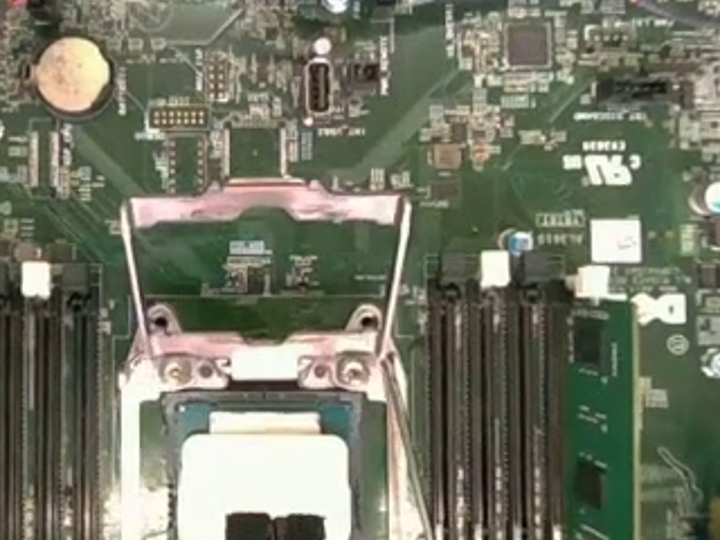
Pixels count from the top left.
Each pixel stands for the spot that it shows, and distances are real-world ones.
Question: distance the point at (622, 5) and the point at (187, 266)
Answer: 137 millimeters

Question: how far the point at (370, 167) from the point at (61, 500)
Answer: 121 millimeters

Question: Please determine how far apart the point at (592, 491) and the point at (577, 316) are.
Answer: 42 millimeters

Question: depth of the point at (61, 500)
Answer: 232 millimeters

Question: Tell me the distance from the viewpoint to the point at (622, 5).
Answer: 249 millimeters

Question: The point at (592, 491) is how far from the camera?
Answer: 231 millimeters

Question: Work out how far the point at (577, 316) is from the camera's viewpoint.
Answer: 235 millimeters

